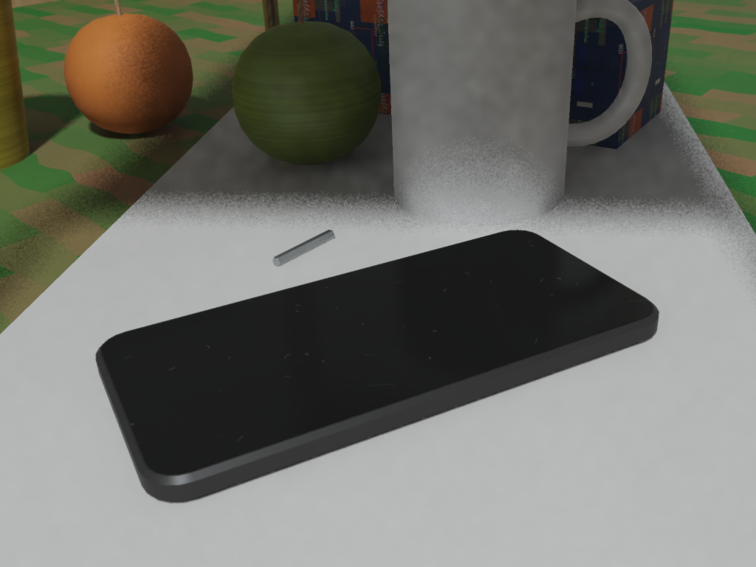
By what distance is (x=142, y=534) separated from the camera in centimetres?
19.3

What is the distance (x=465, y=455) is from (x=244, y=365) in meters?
0.069

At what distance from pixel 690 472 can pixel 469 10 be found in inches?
6.97

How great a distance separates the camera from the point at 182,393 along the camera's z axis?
227mm

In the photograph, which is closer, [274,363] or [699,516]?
[699,516]

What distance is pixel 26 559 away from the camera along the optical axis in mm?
187

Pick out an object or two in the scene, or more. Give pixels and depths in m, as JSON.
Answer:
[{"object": "phone", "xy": [355, 357], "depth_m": 0.239}, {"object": "mug", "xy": [495, 102], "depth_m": 0.313}]

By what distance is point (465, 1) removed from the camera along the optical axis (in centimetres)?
29.7

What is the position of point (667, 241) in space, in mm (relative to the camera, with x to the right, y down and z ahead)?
(109, -16, 316)

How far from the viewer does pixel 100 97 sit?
17.82 inches

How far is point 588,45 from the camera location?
0.394 meters

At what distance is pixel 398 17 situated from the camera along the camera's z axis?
0.318 meters

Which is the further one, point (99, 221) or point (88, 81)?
point (88, 81)

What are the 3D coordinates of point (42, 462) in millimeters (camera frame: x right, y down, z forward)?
(-87, 46, 217)

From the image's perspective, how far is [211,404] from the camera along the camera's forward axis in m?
0.222

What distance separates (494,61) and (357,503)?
177 millimetres

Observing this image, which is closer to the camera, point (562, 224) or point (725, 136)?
point (562, 224)

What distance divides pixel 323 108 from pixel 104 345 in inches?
6.42
